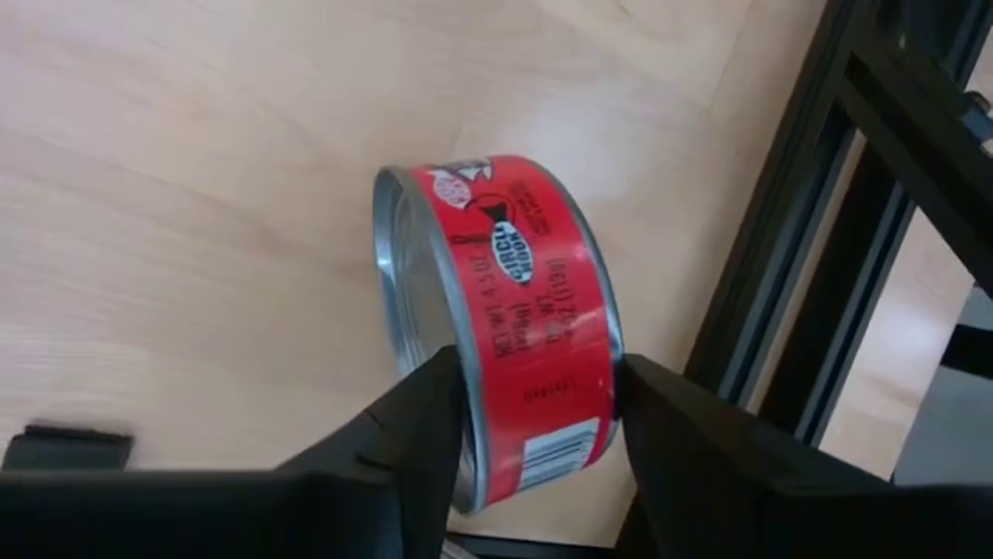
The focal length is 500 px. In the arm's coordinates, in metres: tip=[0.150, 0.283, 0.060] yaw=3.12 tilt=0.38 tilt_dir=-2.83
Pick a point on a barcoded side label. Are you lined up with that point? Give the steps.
Barcoded side label: pixel (556, 451)
Where the gripper would land: (548, 367)
Offset right in the picture ≈ -0.003 m
Offset up in the picture ≈ -0.012 m
Picture right, in the arm's axes = (cos(yaw), sin(yaw)) = (cos(3.12), sin(3.12)) = (-1.000, 0.022)
Picture up, in the arm's axes = (-sin(yaw), cos(yaw)) = (-0.022, -1.000)
Move = offset right × picture right + offset up × picture up = -0.003 × (-1.000, 0.022) + (-0.012) × (-0.022, -1.000) = (0.003, 0.012) m
Target = tip + move = (0.150, 0.283) + (0.003, 0.012) = (0.153, 0.295) m
Distance to move = √(0.003² + 0.012²) = 0.012 m
Lined up (within 0.02 m)? 0.012 < 0.02, so yes
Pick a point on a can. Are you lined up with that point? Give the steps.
Can: pixel (494, 278)
Where the gripper would land: (548, 367)
Offset right in the picture ≈ -0.014 m
Offset up in the picture ≈ 0.023 m
Picture right, in the arm's axes = (cos(yaw), sin(yaw)) = (cos(3.12), sin(3.12)) = (-1.000, 0.022)
Picture up, in the arm's axes = (-sin(yaw), cos(yaw)) = (-0.022, -1.000)
Move = offset right × picture right + offset up × picture up = -0.014 × (-1.000, 0.022) + 0.023 × (-0.022, -1.000) = (0.013, -0.023) m
Target = tip + move = (0.150, 0.283) + (0.013, -0.023) = (0.163, 0.260) m
Distance to move = √(0.013² + (-0.023)²) = 0.026 m
Lined up (within 0.02 m)? 0.026 ≥ 0.02, so no
